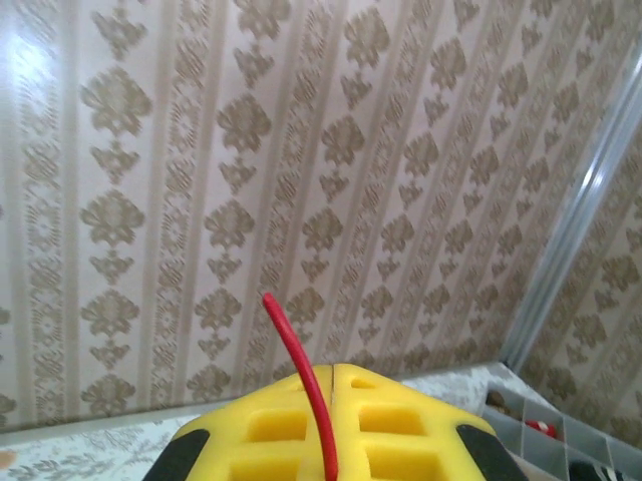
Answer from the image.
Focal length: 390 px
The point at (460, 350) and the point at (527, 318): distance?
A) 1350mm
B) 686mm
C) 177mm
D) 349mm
C)
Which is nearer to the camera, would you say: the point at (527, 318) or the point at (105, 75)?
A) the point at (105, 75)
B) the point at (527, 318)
A)
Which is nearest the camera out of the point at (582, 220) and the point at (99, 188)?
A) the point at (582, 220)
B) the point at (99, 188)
B)
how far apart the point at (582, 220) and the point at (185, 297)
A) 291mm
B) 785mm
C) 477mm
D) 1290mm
B)
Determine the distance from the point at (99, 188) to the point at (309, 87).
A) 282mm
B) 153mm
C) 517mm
A)
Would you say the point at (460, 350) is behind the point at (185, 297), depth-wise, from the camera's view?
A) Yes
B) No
A)
